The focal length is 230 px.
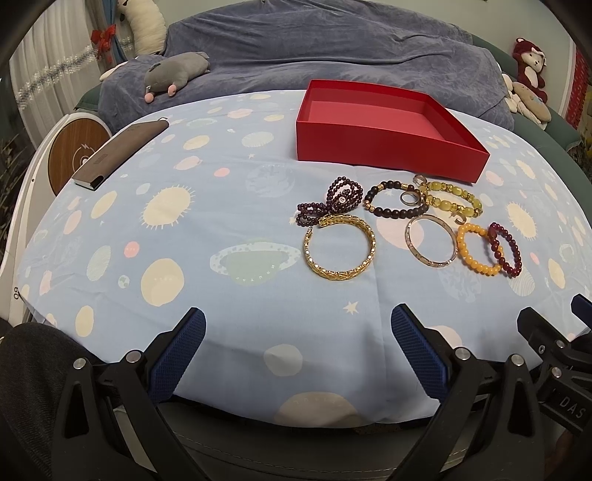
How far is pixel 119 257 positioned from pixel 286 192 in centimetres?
19.1

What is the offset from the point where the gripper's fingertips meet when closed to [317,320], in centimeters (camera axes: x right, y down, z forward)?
(1.4, 2.0, 1.7)

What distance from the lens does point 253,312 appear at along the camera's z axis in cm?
15.3

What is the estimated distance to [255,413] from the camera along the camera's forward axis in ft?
0.360

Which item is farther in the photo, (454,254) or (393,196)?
(393,196)

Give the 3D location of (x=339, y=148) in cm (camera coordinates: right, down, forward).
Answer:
(4.7, -10.0, 23.3)

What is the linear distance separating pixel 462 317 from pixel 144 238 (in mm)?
300

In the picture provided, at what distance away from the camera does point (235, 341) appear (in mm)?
140

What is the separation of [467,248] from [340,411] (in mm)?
181

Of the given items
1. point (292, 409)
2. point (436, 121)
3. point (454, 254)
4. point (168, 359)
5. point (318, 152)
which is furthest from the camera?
point (436, 121)

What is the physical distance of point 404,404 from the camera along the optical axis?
0.345 feet

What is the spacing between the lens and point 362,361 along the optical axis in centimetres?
12.7

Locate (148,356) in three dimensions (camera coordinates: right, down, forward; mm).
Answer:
(-56, 44, 64)

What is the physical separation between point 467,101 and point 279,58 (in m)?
1.026

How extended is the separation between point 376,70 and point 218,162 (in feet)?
3.494

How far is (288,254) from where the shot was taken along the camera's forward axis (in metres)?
0.182

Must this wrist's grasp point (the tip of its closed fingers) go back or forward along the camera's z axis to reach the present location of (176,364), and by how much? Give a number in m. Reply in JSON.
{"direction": "back", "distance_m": 0.056}

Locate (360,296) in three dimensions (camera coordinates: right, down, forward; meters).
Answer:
(0.045, 0.040, 0.156)

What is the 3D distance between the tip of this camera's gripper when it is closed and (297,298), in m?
0.029

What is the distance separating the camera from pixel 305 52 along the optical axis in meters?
0.946

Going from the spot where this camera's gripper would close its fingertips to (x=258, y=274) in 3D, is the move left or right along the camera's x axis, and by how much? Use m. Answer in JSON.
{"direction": "left", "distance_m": 0.029}

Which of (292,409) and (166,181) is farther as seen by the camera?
(166,181)

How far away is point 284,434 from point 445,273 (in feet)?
0.566

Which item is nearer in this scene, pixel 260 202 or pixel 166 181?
pixel 260 202

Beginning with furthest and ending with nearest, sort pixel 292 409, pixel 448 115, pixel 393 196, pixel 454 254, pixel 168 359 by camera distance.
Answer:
1. pixel 448 115
2. pixel 393 196
3. pixel 454 254
4. pixel 292 409
5. pixel 168 359

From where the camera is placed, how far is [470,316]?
13.5 centimetres

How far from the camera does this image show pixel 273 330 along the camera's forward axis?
0.473 ft
